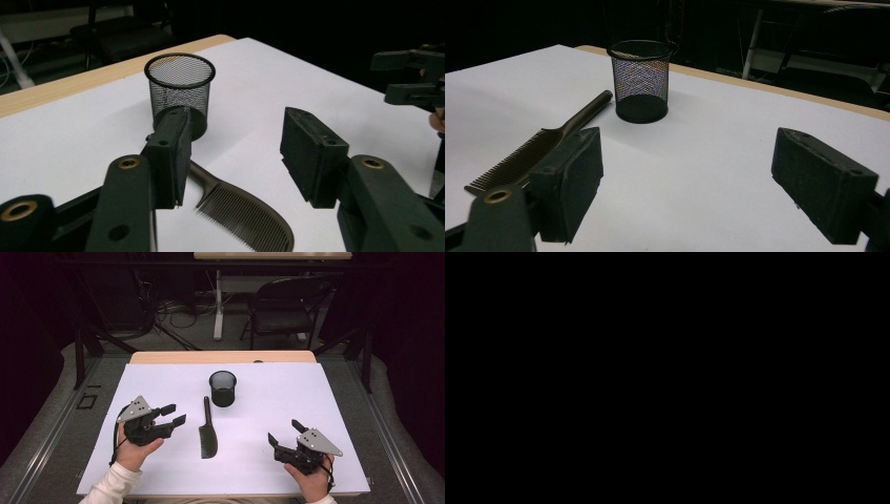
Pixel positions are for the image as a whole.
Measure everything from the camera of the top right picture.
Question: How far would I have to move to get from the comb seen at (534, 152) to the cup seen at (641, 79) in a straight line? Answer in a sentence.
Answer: The comb seen at (534, 152) and the cup seen at (641, 79) are 15.6 cm apart.

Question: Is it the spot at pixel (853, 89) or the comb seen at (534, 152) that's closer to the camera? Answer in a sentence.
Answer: Between the spot at pixel (853, 89) and the comb seen at (534, 152), the lens is nearest to the comb seen at (534, 152).

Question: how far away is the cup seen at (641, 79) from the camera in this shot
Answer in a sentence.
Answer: The distance between the camera and the cup seen at (641, 79) comes out to 29.5 cm.

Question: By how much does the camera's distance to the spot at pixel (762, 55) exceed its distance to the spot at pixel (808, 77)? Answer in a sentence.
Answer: From the camera, the spot at pixel (762, 55) is more distant than the spot at pixel (808, 77) by 48.9 cm.

